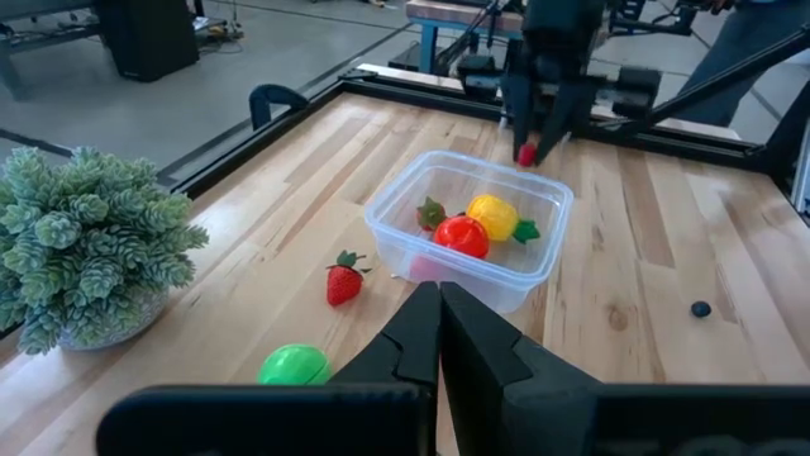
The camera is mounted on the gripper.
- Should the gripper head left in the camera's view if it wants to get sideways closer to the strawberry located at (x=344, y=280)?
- Yes.
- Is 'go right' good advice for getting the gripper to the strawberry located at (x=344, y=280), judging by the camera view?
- No.
